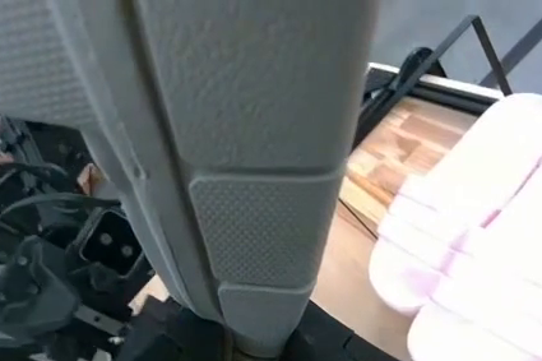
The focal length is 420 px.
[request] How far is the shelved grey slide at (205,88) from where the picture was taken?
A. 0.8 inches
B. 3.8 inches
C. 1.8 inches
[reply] C
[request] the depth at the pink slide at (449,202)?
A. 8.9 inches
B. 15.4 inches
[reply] B
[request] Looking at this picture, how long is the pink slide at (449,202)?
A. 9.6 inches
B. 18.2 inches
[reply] A
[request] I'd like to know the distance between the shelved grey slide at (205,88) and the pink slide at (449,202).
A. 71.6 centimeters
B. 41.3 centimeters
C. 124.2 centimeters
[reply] B
